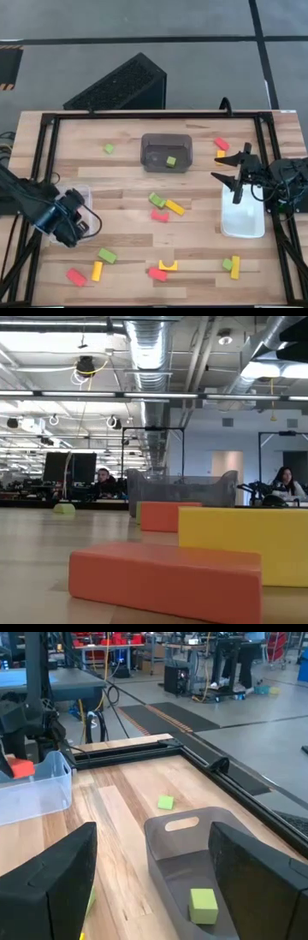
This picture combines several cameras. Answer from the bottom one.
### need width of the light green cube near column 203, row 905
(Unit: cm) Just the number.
3.4

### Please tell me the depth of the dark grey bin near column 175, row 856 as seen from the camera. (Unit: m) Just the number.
0.452

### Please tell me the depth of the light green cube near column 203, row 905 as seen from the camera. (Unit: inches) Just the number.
13.3

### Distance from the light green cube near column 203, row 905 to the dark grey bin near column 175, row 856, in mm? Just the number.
120

